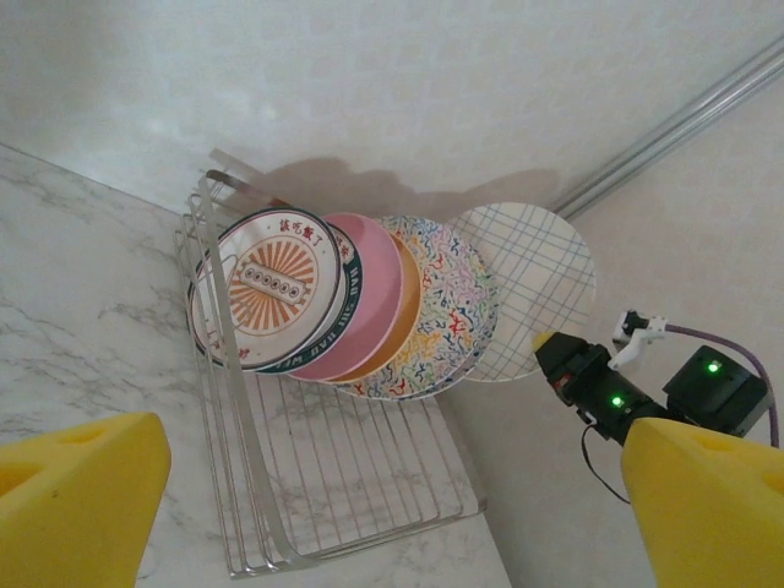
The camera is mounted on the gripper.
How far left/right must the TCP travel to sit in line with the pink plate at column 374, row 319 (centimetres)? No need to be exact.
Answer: Compared with the fingertips, the pink plate sits off to the side by 2 cm left.
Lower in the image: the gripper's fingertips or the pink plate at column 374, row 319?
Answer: The gripper's fingertips are lower in the image.
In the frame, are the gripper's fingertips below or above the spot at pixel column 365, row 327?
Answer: In the frame, the gripper's fingertips are below the spot at pixel column 365, row 327.
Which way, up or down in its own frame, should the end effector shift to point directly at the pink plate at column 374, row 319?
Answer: For pointing at the pink plate at column 374, row 319, the required vertical shift in gripper coordinates is down.
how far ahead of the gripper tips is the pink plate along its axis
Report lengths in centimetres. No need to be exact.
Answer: To be level with the pink plate, the gripper must still advance 34 cm.
